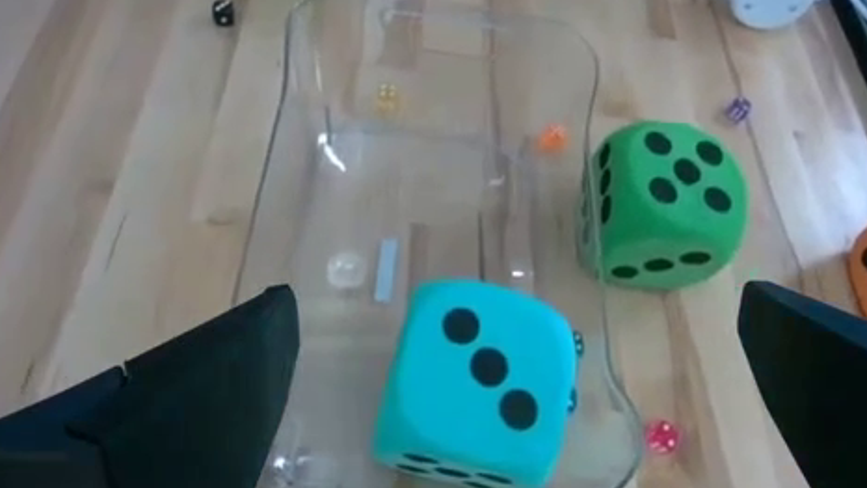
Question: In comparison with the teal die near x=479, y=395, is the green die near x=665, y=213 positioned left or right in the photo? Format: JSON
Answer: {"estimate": "right"}

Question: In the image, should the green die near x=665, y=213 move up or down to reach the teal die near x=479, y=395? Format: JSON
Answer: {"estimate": "down"}

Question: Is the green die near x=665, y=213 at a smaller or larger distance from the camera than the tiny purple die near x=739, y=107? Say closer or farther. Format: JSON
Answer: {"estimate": "closer"}

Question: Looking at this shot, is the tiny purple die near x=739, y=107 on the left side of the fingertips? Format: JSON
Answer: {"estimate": false}

